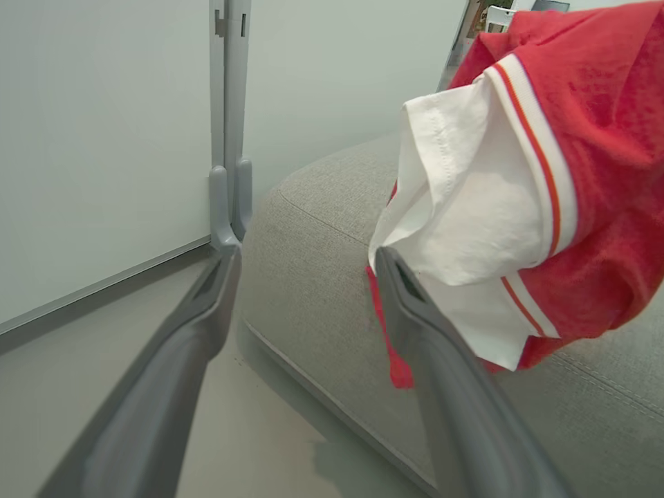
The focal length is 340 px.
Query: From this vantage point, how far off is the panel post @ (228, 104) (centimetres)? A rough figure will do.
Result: 64 centimetres.
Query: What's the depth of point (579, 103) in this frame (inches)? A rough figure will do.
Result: 7 inches.
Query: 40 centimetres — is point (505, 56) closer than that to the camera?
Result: Yes.
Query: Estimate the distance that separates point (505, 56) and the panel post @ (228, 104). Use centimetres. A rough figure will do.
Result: 55 centimetres.
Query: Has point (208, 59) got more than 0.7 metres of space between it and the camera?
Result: No.
